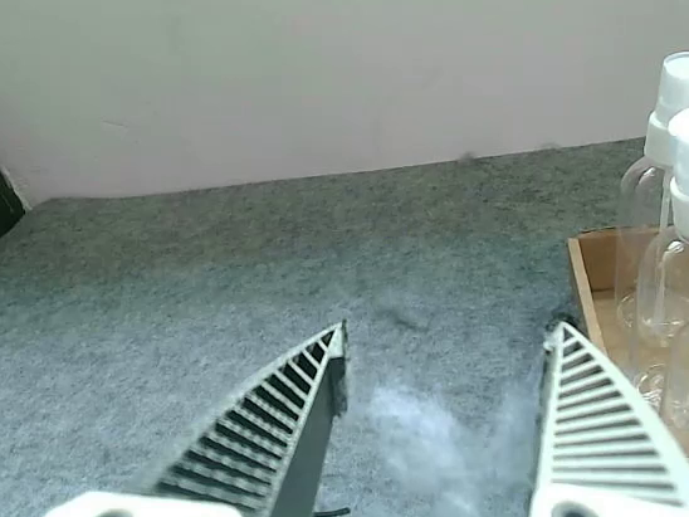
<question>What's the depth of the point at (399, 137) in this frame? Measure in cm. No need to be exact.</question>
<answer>47</answer>
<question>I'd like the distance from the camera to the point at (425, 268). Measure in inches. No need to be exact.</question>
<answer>15</answer>
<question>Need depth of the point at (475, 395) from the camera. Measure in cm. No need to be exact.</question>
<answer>29</answer>
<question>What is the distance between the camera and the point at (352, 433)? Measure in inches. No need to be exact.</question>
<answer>11</answer>
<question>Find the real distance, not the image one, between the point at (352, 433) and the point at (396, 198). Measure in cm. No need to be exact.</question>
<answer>21</answer>
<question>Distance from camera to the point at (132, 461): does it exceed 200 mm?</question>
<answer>Yes</answer>
